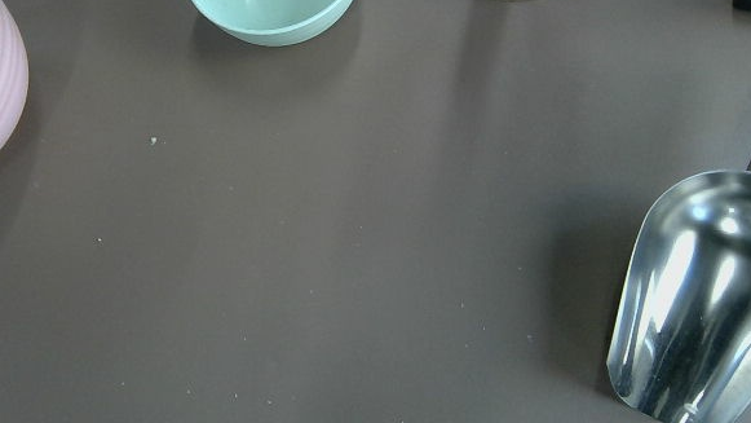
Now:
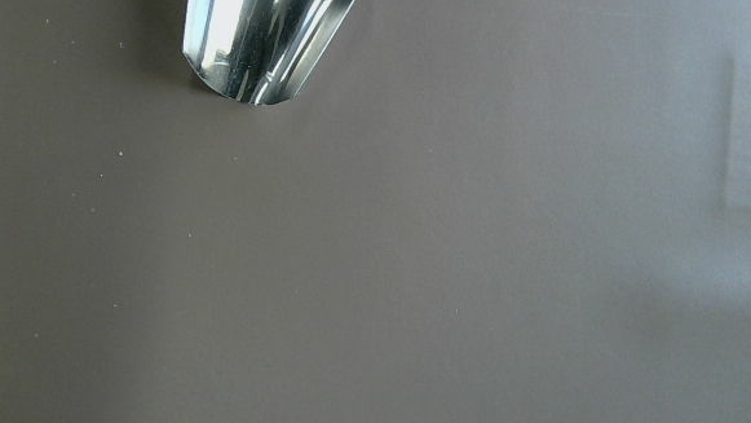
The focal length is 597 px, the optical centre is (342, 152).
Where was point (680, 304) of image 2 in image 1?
out of view
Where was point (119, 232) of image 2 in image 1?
out of view
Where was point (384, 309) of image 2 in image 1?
out of view
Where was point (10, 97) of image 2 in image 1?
[423, 372]
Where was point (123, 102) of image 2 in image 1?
[527, 396]
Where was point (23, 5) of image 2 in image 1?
[443, 287]
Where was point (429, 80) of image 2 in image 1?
out of view
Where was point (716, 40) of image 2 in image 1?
out of view
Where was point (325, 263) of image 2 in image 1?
out of view
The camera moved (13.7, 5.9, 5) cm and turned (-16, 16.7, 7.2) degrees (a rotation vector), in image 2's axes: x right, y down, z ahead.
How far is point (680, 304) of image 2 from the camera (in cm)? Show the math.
Match in image 1: out of view, so can't triangulate
Depth by eye ≈ 37.3 cm
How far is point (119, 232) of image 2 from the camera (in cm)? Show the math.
Match in image 1: out of view, so can't triangulate
Depth by eye ≈ 34.2 cm
